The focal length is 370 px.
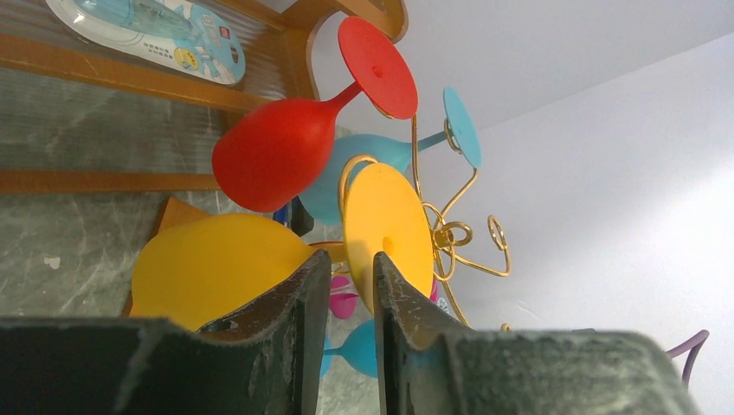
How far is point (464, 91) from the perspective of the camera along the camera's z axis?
2.465 feet

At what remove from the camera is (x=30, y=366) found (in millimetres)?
32

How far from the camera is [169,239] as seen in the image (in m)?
0.214

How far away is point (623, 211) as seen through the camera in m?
0.781

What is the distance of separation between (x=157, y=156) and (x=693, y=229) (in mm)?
930

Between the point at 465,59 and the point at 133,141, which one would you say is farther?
the point at 465,59

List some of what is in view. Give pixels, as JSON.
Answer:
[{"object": "red glass", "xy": [275, 154]}, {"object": "yellow glass", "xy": [216, 270]}]

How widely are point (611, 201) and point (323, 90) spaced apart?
2.118 feet

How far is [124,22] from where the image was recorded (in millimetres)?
284

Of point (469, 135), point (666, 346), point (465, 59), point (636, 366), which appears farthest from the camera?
point (666, 346)

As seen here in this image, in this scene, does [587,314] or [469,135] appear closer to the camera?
[469,135]

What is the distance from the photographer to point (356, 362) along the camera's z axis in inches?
19.12

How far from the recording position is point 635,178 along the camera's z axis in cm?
77.2

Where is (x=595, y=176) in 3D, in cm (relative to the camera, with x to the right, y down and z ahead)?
(50.3, -7.3, 81.5)

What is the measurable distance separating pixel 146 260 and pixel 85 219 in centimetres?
21.6

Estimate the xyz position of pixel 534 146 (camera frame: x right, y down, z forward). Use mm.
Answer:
(403, -152, 890)

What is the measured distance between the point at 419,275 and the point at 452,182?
0.858 meters

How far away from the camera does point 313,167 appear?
300mm
